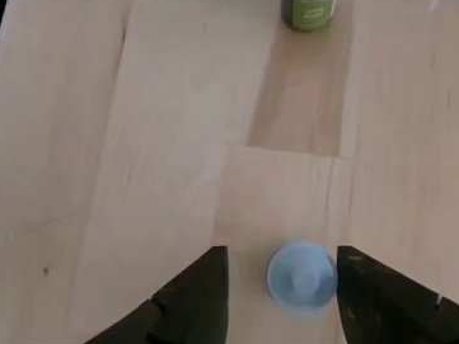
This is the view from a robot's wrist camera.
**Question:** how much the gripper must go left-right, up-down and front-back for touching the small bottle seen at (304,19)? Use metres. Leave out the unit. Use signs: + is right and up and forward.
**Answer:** (0.009, 0.062, 0.056)

